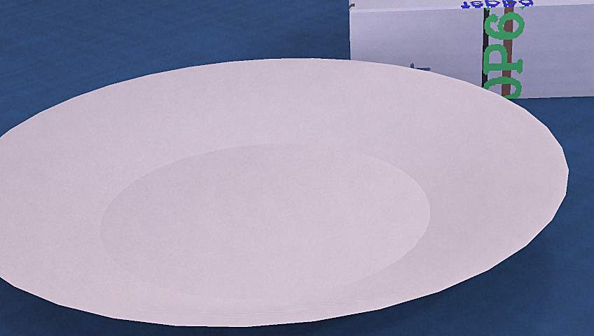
From the camera, how far is the plate at <270, 192>, in cm?
The distance from the camera to the plate at <270, 192> is 30.7 centimetres.

Which object lies further away from the lens, the spot at pixel <373, 329> or the spot at pixel <237, 164>?
Of the spot at pixel <373, 329> and the spot at pixel <237, 164>, the one sitting further away is the spot at pixel <237, 164>.

Given the spot at pixel <376, 232> and the spot at pixel <475, 274>, return the one farther from the camera.
Given the spot at pixel <376, 232> and the spot at pixel <475, 274>, the farther one from the lens is the spot at pixel <376, 232>.

Give an estimate of the distance between the plate at <270, 192> and the spot at pixel <376, 232>. [cm]
The straight-line distance between the plate at <270, 192> and the spot at pixel <376, 232> is 3.9 centimetres.

Estimate depth: the spot at pixel <281, 173>. [cm]
The spot at pixel <281, 173> is at a depth of 31.8 centimetres.

dist the spot at pixel <370, 177> to the spot at pixel <373, 329>, in cm?
Going straight from the spot at pixel <370, 177> to the spot at pixel <373, 329> covers 7.3 centimetres.

